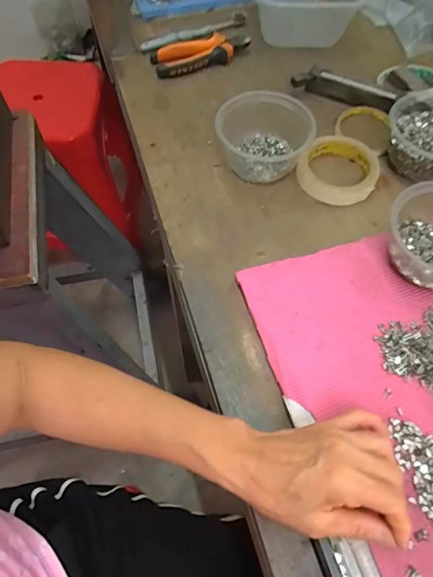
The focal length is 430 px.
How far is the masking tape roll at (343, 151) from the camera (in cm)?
52.8
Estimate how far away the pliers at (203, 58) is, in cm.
63.3
